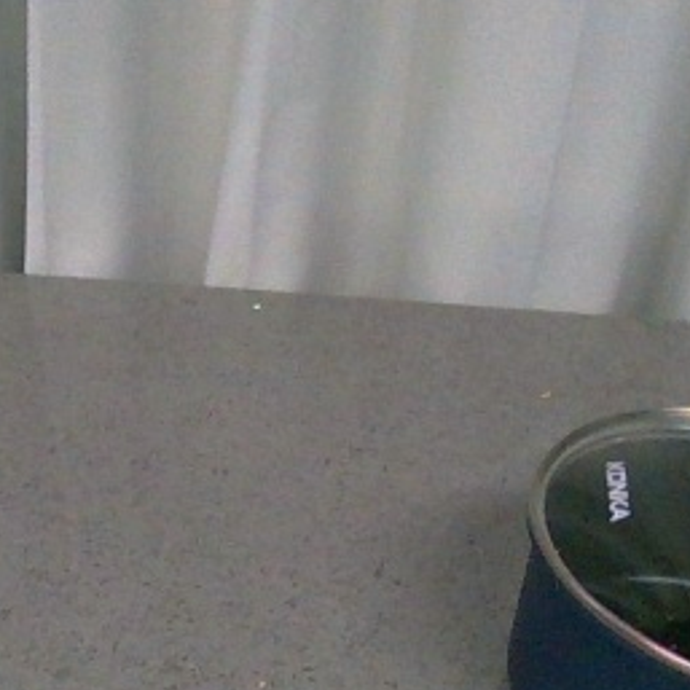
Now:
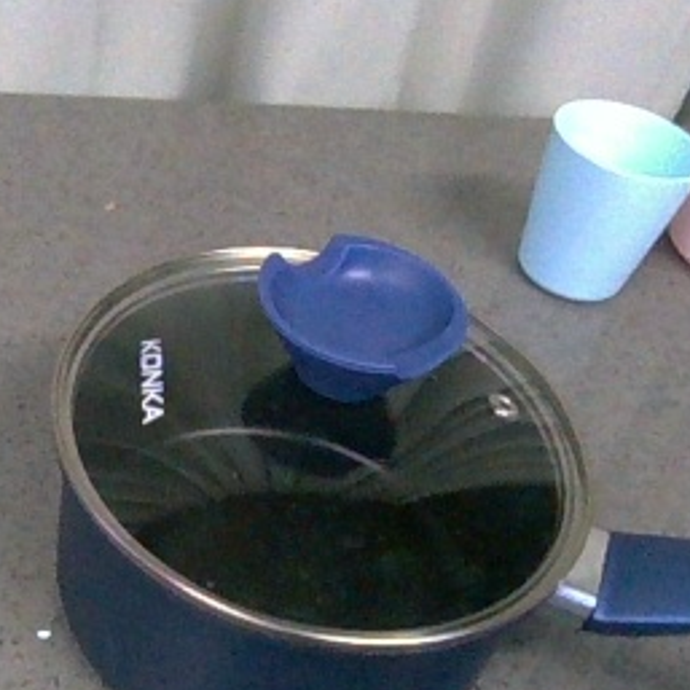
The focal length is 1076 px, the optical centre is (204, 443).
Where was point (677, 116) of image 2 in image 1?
out of view
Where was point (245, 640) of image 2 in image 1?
out of view
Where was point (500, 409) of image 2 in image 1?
out of view
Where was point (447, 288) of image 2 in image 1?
out of view
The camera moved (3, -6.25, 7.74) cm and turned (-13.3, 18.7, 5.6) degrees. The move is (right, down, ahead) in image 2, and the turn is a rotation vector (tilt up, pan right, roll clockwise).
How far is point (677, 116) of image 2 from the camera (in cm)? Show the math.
Same point in image 1: out of view, so can't triangulate
Depth by eye: about 79.2 cm
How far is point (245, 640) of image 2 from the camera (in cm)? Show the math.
Same point in image 1: out of view, so can't triangulate
Depth by eye: about 28.0 cm
